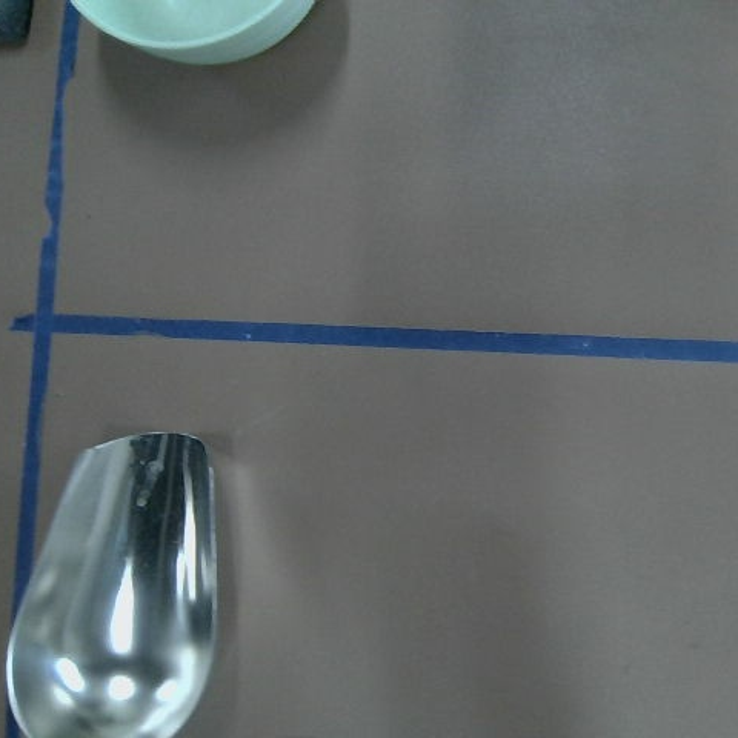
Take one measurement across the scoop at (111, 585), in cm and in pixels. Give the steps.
Real span ≈ 9.2 cm
Edge pixels: (28, 585), (216, 585)
Span in the image = 216 − 28 = 188 px
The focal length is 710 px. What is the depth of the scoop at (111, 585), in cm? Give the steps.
Depth = focal length × real span / span in the image = 710 × 9.2 / 188 = 34.7 cm
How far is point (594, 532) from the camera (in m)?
0.340
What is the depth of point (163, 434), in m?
0.358
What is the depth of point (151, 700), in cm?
33.5
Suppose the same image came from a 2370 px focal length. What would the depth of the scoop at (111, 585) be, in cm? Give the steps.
Depth = focal length × real span / span in the image = 2370 × 9.2 / 188 = 116.0 cm
